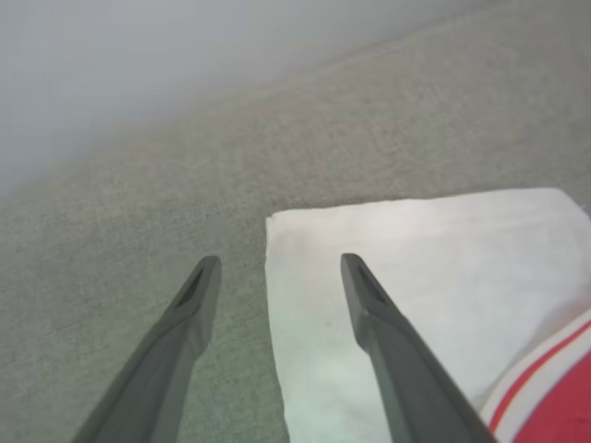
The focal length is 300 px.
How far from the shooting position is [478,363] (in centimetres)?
14.4

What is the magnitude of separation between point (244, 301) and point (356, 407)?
70 millimetres

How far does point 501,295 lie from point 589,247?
5.7 centimetres

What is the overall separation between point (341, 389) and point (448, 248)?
88mm

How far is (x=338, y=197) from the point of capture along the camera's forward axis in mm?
167

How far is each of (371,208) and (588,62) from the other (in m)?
0.174

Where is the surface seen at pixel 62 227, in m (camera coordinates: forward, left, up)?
(0.168, 0.135, -0.004)

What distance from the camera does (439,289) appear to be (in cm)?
15.3

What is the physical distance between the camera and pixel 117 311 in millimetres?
153

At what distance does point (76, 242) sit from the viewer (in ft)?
0.542

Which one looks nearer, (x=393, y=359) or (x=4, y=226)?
(x=393, y=359)

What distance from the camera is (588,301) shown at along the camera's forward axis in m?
0.149

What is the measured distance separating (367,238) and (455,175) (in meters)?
0.062

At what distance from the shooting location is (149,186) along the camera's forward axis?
0.172 metres

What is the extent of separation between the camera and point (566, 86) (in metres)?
0.182

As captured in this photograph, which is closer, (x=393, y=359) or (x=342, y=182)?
(x=393, y=359)

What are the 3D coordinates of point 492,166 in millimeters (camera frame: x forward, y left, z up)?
(169, -110, 31)

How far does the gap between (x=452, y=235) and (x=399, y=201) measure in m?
0.032

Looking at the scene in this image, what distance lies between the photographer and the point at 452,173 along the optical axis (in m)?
0.168

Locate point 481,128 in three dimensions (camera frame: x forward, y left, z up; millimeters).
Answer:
(174, -108, 54)
